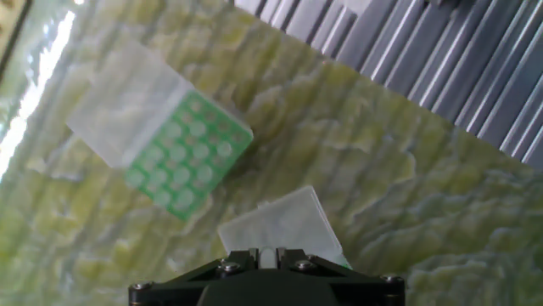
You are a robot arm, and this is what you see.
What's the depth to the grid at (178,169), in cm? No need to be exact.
41 cm
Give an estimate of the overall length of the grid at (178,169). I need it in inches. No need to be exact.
5 in
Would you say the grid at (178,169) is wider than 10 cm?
no
